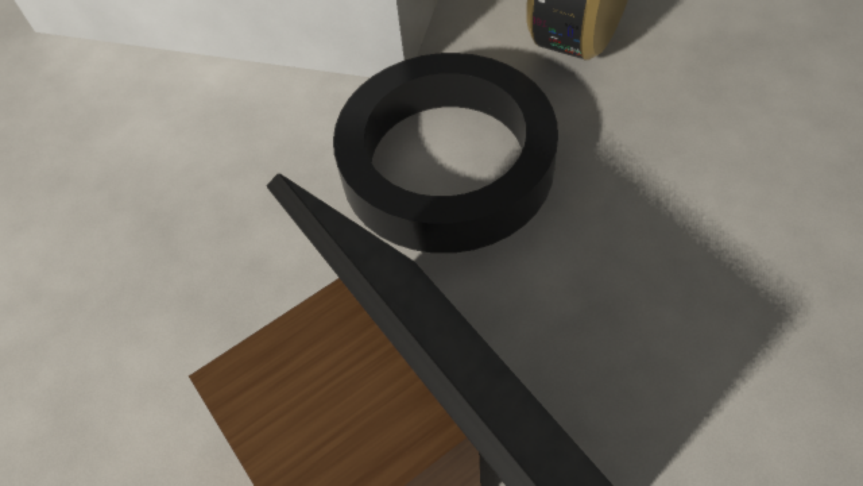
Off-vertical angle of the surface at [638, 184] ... 90 deg
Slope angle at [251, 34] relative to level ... 90 deg
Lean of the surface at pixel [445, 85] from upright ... 0 deg
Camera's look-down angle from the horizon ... 57 deg
